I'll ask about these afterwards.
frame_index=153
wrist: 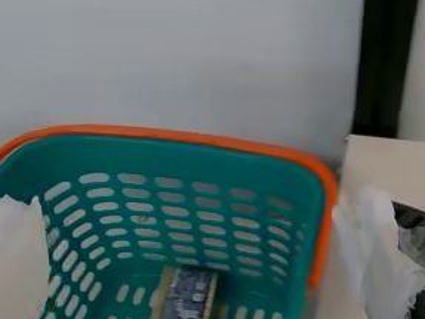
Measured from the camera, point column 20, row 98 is 67.8 centimeters away.
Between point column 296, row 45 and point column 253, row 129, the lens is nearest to point column 296, row 45.
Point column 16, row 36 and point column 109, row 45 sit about 10.0 centimeters from each other.
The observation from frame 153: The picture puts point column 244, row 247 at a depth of 53.4 centimeters.
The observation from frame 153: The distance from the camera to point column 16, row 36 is 60.3 centimeters.
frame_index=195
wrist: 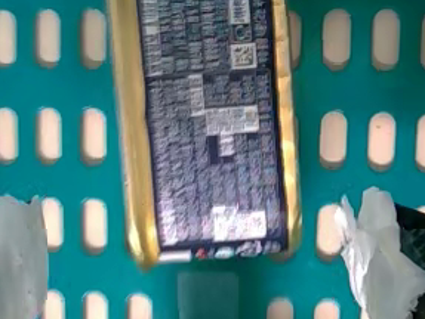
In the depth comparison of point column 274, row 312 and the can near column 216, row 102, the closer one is the can near column 216, row 102.
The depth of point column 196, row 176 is 17.7 centimeters.
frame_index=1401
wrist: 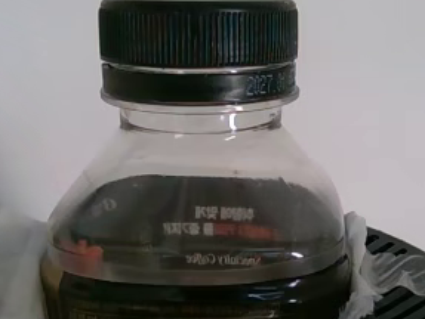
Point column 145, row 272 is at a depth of 9.1 centimeters.
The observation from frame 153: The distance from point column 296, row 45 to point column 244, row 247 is 18.7 centimeters.
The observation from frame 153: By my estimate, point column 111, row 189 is 53.2 centimeters from the camera.
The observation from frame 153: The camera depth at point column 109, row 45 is 57.8 centimeters.
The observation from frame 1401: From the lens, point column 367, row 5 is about 45.9 centimeters away.
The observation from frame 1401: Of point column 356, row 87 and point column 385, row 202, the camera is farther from point column 385, row 202.
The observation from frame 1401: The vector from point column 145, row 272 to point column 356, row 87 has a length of 46.1 centimeters.
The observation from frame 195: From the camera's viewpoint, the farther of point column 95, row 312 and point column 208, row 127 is point column 95, row 312.
